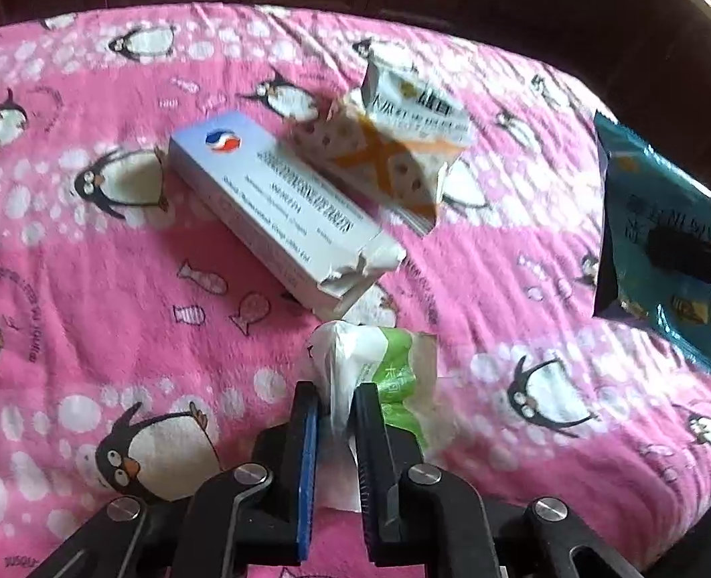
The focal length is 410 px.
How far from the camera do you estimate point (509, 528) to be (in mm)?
66

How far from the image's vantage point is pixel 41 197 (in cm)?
16.7

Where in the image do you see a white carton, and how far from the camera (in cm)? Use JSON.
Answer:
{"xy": [280, 215], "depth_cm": 18.0}

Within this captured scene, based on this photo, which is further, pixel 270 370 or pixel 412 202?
pixel 412 202

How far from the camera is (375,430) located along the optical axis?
9.6 centimetres

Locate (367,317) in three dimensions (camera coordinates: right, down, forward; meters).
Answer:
(0.006, 0.013, 0.193)

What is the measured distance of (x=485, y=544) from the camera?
0.188ft

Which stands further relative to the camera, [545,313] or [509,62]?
[509,62]

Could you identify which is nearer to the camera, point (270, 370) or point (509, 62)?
point (270, 370)

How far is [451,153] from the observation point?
203mm

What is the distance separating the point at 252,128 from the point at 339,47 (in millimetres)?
140

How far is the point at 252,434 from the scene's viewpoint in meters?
0.15

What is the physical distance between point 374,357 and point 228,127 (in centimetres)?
14.5

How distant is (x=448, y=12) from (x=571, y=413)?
141.0cm

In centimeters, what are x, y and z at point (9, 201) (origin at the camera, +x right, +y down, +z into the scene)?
(-18.4, -4.9, 16.0)

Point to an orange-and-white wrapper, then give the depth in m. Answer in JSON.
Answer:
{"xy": [380, 162], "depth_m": 0.198}

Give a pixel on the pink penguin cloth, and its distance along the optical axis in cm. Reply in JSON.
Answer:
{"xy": [5, 262], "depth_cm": 14.8}

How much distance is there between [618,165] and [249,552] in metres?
0.20

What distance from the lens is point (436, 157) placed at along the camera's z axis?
0.20 m

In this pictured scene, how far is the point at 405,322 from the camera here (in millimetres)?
198

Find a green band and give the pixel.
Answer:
[393, 370]

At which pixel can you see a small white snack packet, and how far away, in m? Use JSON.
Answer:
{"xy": [420, 108], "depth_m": 0.253}
